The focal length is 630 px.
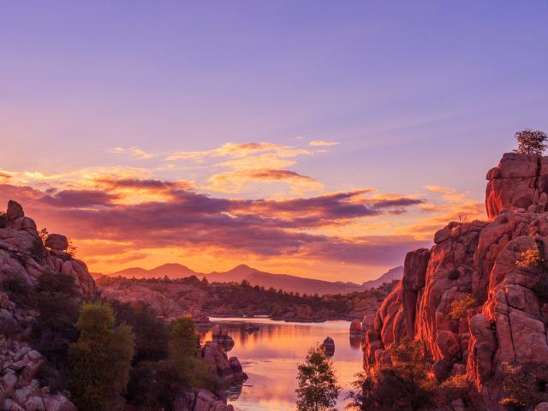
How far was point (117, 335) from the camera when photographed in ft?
202

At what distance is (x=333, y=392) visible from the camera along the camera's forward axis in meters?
65.8

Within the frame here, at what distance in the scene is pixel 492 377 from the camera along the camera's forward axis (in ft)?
189

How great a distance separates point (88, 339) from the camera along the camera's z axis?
61094 mm

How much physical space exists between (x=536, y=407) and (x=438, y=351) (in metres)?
26.0

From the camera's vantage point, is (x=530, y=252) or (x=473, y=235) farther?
(x=473, y=235)

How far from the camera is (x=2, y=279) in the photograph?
72188mm

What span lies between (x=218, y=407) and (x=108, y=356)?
12.0m

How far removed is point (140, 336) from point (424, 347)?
3449 centimetres

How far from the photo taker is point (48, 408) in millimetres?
52469

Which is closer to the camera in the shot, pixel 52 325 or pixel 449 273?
pixel 52 325

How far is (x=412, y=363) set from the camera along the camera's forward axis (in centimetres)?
6166

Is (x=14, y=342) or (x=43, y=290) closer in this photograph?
(x=14, y=342)

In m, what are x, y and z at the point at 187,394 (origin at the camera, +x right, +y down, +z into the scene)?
(-8.86, 19.45, 65.19)

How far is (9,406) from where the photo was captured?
162ft

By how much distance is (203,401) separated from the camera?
64.8 meters

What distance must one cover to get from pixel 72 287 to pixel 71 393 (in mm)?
23977

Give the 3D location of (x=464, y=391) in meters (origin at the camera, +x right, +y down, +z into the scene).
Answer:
(17.83, 17.42, 59.22)

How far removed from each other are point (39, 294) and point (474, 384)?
46.6 metres

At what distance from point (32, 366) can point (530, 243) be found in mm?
49742

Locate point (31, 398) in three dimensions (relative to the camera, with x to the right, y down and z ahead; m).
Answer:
(-19.80, 15.75, 51.62)
